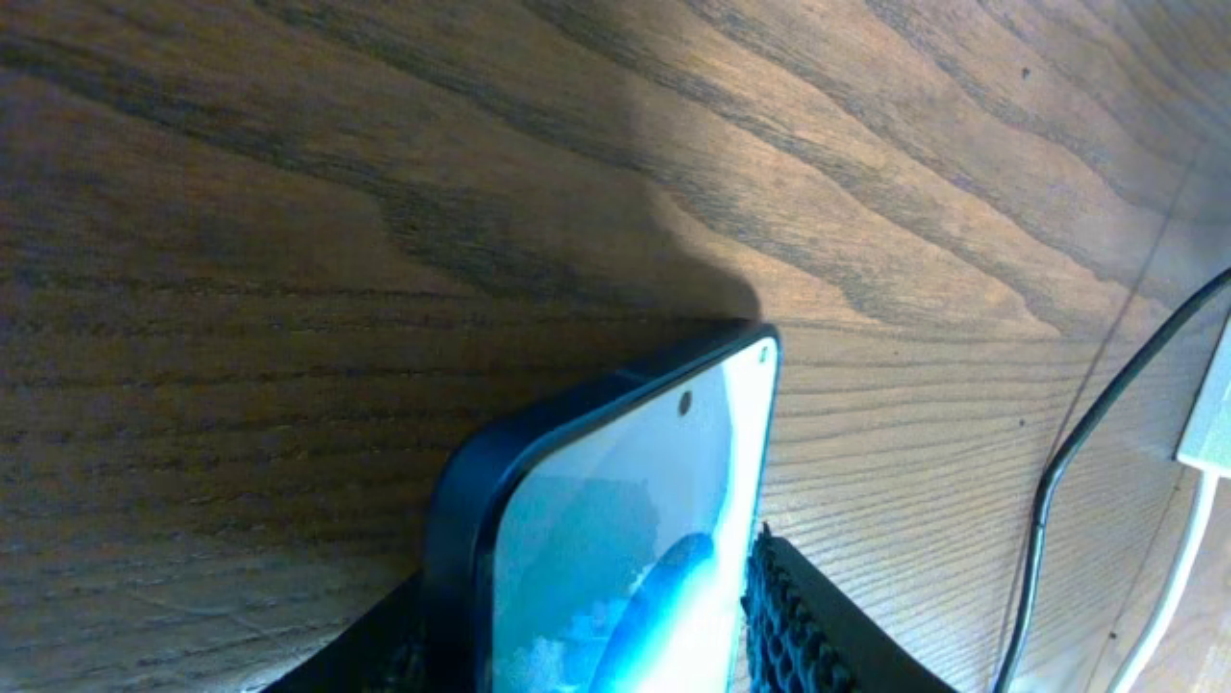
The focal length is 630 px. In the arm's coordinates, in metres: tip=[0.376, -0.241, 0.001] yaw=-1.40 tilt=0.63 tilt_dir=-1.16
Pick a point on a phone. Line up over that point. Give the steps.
Phone: pixel (591, 518)
Where the gripper would land: (614, 568)
Error right in the image ≈ -0.011 m
Error up in the image ≈ 0.018 m
Image right, in the arm's axes = (cos(yaw), sin(yaw)) = (cos(-1.40), sin(-1.40)) = (0.170, -0.985)
Image up, in the arm's axes = (-sin(yaw), cos(yaw)) = (0.985, 0.170)
Move = error right * image right + error up * image up = -0.011 * (0.170, -0.985) + 0.018 * (0.985, 0.170) = (0.016, 0.014) m
New position = tip + move = (0.376, -0.241) + (0.016, 0.014) = (0.392, -0.227) m
Length of the move = sqrt(0.016^2 + 0.014^2) = 0.021 m
Lined up already (within 0.02 m)? 0.021 >= 0.02, so no
